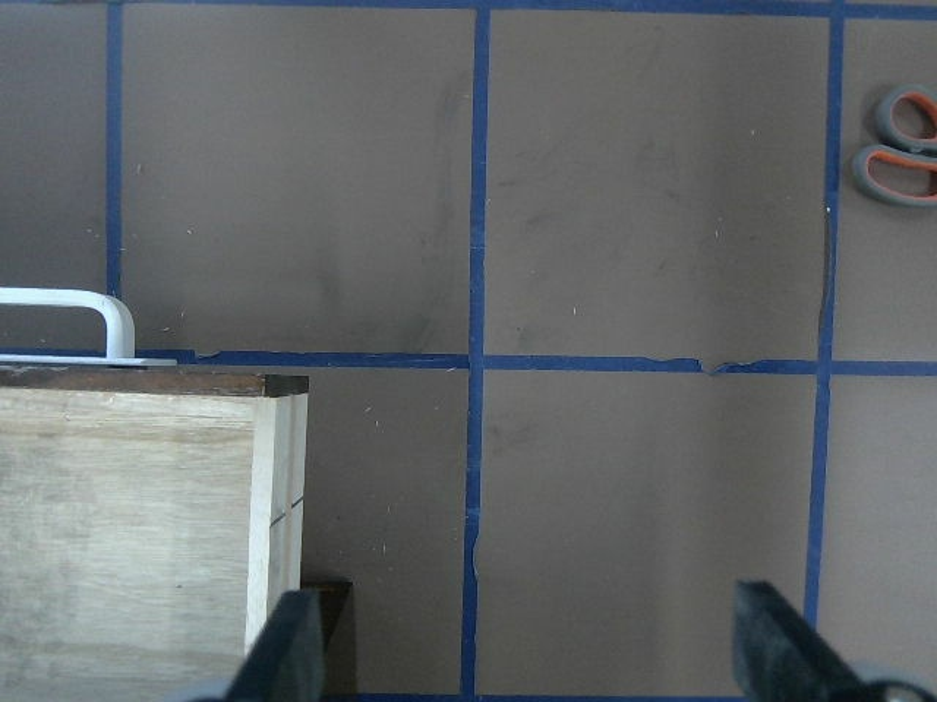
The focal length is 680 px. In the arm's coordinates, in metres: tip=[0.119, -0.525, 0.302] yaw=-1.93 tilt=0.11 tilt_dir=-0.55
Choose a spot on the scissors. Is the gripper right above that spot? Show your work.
Scissors: at (905, 149)
Where the gripper would land: (484, 438)
Offset right in the image ≈ 0.285 m
Offset up in the image ≈ 0.187 m
Image right, in the arm's axes = (cos(yaw), sin(yaw)) = (cos(-1.93), sin(-1.93)) = (-0.352, -0.936)
Image up, in the arm's axes = (-sin(yaw), cos(yaw)) = (0.936, -0.352)
Move = offset right · image right + offset up · image up = 0.285 · (-0.352, -0.936) + 0.187 · (0.936, -0.352) = (0.075, -0.333) m
Goal = tip + move = (0.119, -0.525) + (0.075, -0.333) = (0.194, -0.858) m
Length of the move = √(0.075² + (-0.333)²) = 0.341 m
Lined up (within 0.02 m)? 0.341 ≥ 0.02, so no
